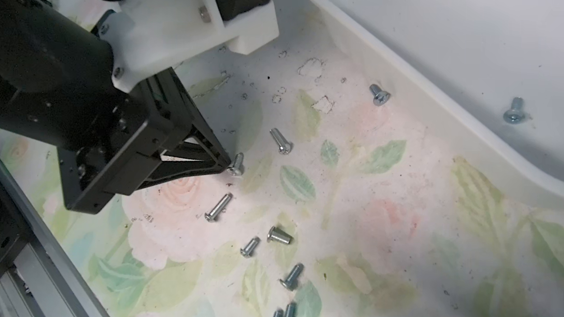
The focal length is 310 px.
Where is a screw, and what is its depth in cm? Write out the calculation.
Pixel: (212, 214)
Edges: (207, 220), (232, 195)
Span in pixels = √((232 − 207)² + (220 − 195)²) = 35 px
Real span ≈ 2.6 cm
Depth = focal length × real span / span in pixels = 310 × 2.6 / 35 = 23.0 cm
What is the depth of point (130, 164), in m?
0.16
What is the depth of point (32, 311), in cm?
26.8
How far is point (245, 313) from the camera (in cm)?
21.7
